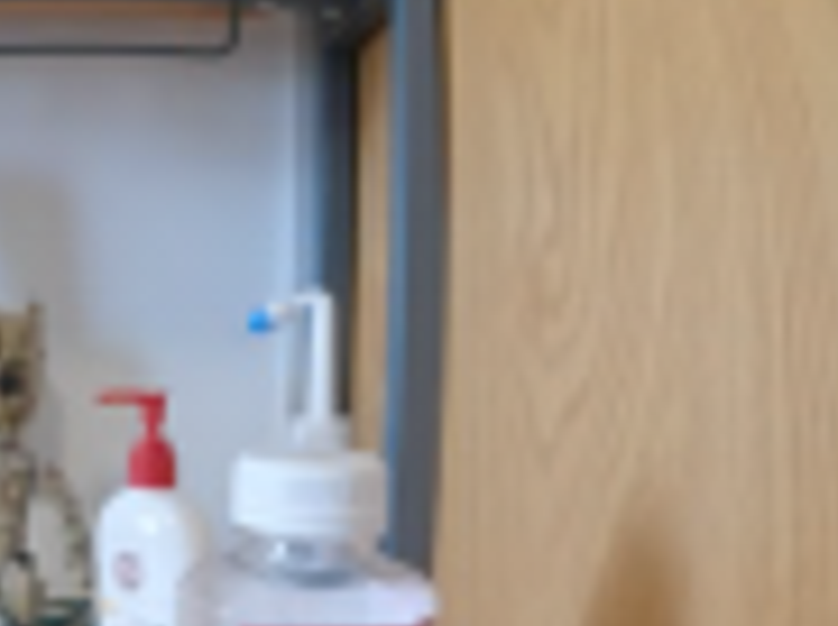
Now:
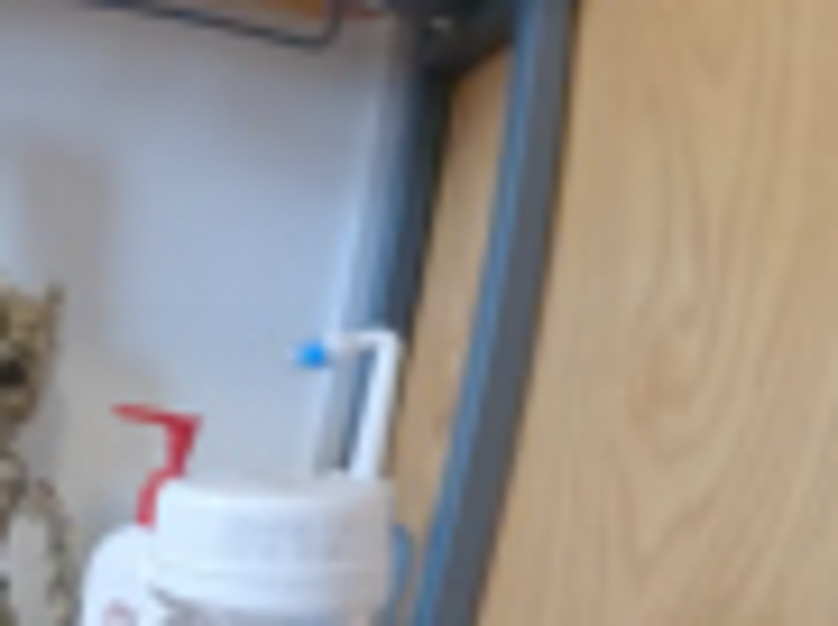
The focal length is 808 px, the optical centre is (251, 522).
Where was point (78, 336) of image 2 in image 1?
[60, 340]
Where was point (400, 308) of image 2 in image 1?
[338, 265]
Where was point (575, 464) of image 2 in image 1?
[487, 379]
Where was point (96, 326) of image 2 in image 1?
[77, 328]
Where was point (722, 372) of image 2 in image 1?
[581, 282]
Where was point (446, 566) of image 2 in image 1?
[399, 483]
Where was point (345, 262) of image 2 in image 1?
[286, 233]
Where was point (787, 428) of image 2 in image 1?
[632, 319]
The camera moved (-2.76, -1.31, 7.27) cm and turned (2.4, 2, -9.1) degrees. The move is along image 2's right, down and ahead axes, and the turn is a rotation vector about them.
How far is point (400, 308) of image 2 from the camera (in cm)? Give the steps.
Same point in image 1: (338, 265)
Lens distortion: too large to triangulate
Estimated depth ≈ 53.7 cm
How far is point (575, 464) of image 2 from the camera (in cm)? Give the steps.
Same point in image 1: (487, 379)
Lens distortion: too large to triangulate
Estimated depth ≈ 34.7 cm
